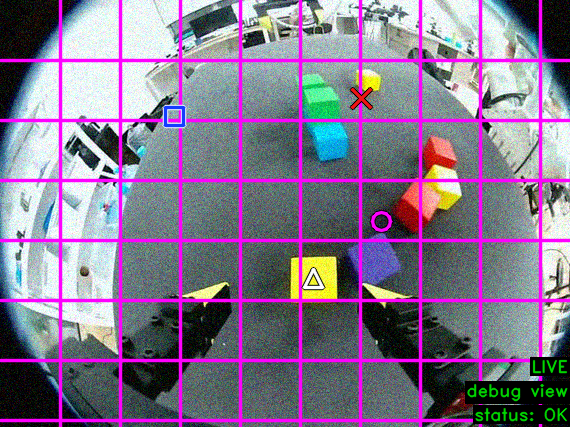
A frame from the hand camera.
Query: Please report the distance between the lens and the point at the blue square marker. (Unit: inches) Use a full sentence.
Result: The point at the blue square marker appears at a camera distance of 12.3 inches.
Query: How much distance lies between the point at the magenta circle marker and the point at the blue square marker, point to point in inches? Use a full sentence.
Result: Measured point to point, the point at the magenta circle marker and the point at the blue square marker are 17.6 inches apart.
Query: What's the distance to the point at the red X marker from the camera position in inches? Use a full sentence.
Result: The range from the camera to the point at the red X marker is 9.2 inches.
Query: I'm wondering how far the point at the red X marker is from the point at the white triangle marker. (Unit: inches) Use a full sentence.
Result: The real-world distance between the point at the white triangle marker and the point at the red X marker is approximately 10.6 inches.
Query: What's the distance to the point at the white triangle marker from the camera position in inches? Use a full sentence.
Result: The photo places the point at the white triangle marker at a depth of 4.6 inches.
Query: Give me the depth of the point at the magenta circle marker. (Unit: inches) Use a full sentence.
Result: The range from the camera to the point at the magenta circle marker is 6.1 inches.
